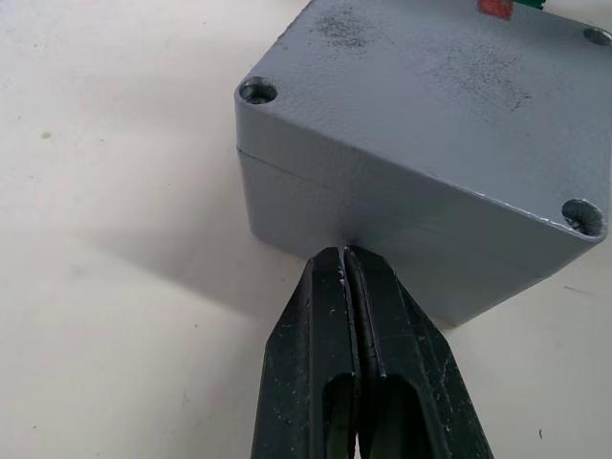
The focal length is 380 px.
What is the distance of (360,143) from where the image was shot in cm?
6.8

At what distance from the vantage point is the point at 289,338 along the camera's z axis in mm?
66

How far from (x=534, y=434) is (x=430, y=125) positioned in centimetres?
8.4

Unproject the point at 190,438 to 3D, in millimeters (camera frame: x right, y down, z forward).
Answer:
(-27, 49, 87)

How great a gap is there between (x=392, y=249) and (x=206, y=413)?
0.059 m

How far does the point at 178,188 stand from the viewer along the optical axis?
12.0 cm

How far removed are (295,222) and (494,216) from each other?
1.81 inches

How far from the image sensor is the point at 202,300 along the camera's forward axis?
0.104 meters

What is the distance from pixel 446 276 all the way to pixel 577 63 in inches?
2.33

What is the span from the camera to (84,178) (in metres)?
0.120

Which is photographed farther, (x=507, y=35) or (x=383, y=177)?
(x=507, y=35)

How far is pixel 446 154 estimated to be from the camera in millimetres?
69

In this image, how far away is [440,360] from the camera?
0.062 meters

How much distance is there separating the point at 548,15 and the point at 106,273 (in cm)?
13.7

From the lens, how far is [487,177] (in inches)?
2.64

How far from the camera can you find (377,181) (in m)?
0.072

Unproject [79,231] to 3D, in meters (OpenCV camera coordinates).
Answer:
(-0.067, 0.001, 0.110)

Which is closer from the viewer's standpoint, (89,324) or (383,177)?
(383,177)

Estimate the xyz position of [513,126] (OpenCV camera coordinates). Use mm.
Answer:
(42, -20, 75)

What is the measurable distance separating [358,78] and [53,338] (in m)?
0.097

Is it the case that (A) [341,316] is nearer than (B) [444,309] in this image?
Yes
